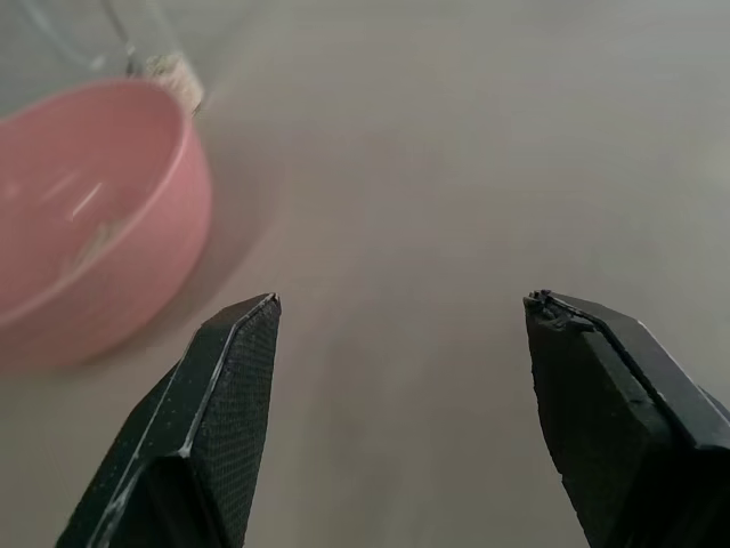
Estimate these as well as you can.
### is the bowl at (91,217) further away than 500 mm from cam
No.

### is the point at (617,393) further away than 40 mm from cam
Yes.

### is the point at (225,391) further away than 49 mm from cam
Yes.

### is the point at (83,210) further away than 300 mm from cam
No.

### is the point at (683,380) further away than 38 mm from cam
Yes.

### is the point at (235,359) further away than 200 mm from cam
No.

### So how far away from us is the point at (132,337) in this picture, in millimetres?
Approximately 183 mm.

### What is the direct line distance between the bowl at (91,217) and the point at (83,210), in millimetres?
Approximately 5 mm.

